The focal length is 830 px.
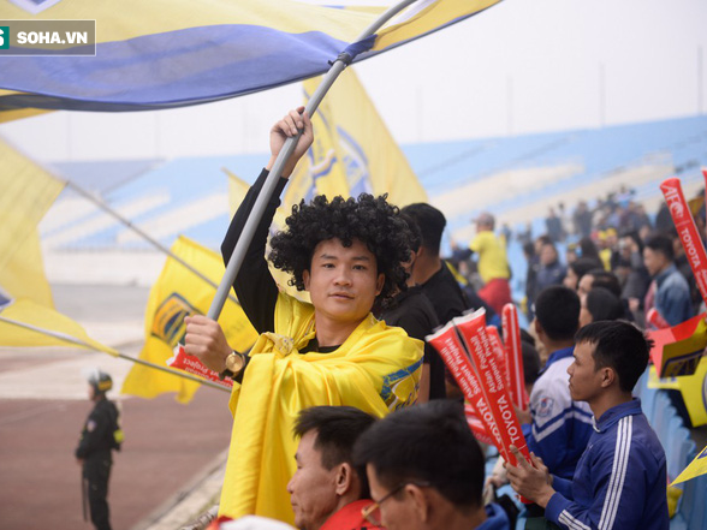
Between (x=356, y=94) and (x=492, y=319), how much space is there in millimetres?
2058

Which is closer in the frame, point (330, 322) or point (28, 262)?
point (330, 322)

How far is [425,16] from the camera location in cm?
310

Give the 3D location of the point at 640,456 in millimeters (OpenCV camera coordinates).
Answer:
(923, 615, 2686)

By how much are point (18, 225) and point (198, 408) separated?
10007 mm

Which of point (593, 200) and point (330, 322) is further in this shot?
point (593, 200)

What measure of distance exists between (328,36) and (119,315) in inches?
1009

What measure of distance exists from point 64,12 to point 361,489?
6.84 ft

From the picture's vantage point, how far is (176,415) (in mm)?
12501

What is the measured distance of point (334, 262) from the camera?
2.65m

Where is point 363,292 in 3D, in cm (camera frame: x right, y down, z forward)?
(3, 9, 263)

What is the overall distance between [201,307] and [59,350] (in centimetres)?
1569

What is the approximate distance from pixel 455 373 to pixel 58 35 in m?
1.86

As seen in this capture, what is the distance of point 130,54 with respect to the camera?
10.2 feet

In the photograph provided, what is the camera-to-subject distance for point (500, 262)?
9.96 metres

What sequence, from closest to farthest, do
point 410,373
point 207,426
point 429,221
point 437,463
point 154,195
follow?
point 437,463, point 410,373, point 429,221, point 207,426, point 154,195

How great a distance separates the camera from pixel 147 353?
5870 millimetres

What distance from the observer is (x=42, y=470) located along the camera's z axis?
30.6 ft

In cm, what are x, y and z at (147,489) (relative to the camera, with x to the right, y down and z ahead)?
(-209, 228, 844)

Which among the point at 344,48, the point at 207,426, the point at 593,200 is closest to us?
the point at 344,48

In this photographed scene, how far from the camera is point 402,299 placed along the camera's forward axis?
3568 mm

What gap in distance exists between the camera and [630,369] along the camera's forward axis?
2975 mm

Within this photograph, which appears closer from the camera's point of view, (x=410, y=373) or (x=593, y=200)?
(x=410, y=373)
